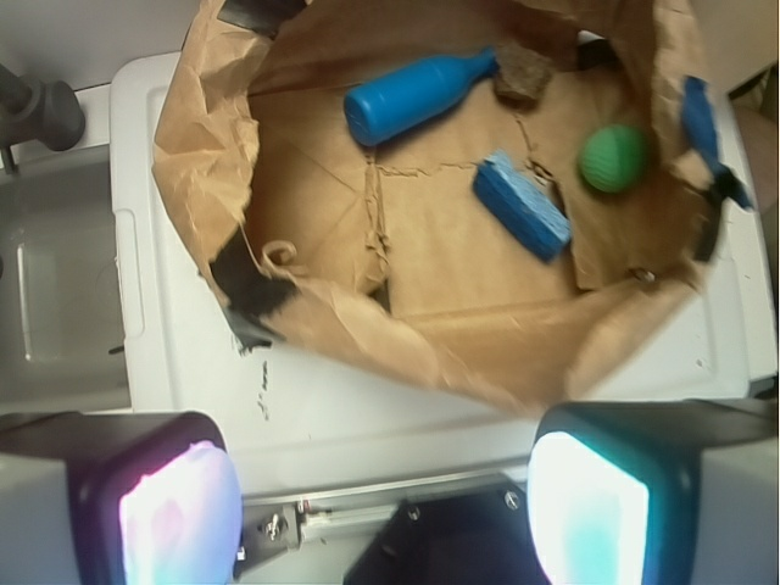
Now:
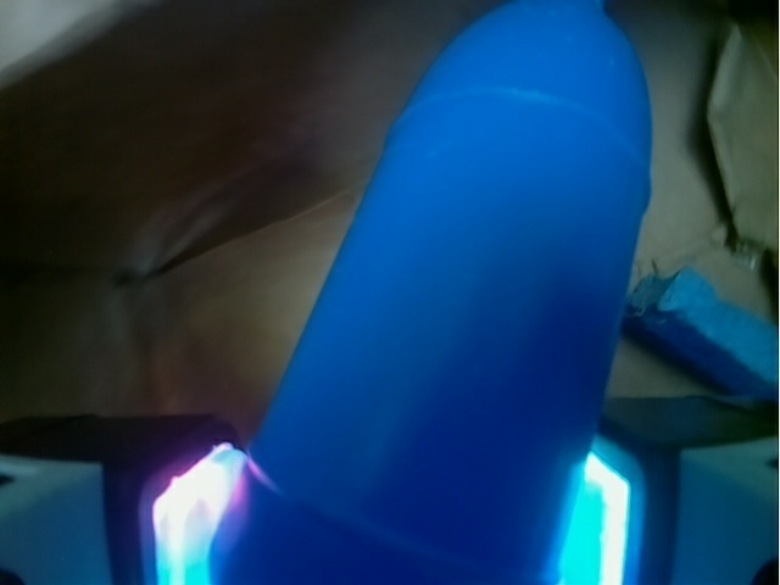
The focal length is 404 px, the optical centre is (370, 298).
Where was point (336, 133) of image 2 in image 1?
[365, 56]
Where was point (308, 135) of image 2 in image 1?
[351, 52]
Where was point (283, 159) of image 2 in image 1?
[334, 59]
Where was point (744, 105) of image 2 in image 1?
[569, 110]
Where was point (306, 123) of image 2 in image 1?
[352, 45]
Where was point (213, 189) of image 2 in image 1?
[294, 59]
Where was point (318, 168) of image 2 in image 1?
[349, 71]
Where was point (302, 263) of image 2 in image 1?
[326, 113]
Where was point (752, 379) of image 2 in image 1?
[525, 211]
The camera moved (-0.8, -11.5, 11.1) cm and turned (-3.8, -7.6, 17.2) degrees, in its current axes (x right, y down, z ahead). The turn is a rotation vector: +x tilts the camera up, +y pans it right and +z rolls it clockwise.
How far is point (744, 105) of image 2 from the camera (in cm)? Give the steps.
In image 1: (569, 110)
Lens distortion: too large to triangulate
Depth by eye ≈ 12.1 cm
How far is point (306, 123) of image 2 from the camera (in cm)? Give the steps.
In image 1: (352, 45)
Lens distortion: too large to triangulate
Depth by eye ≈ 12.9 cm
